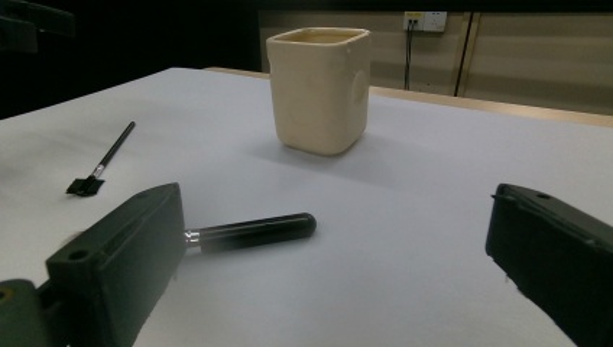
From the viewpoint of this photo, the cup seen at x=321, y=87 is 10.7 in away.
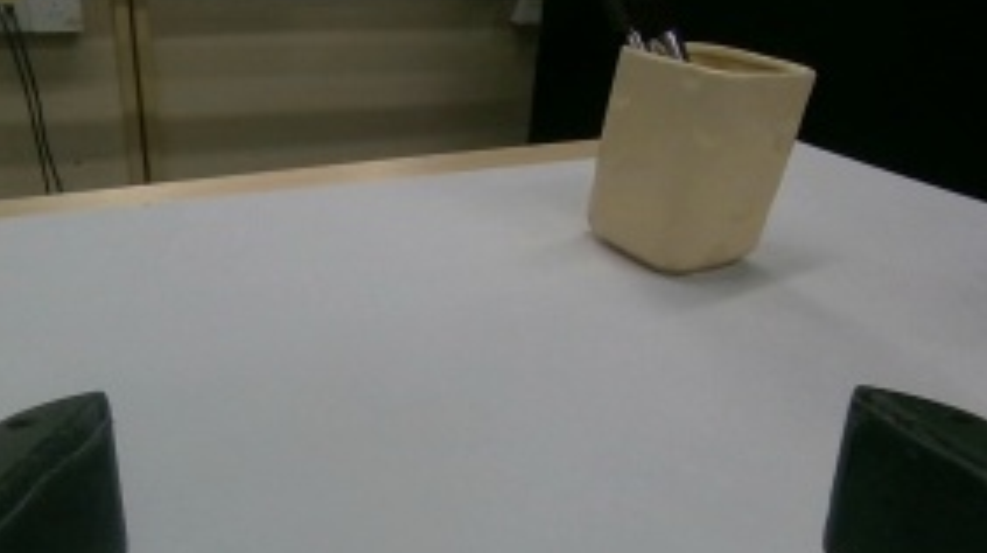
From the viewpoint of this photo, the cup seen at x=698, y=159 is 15.0 in away.
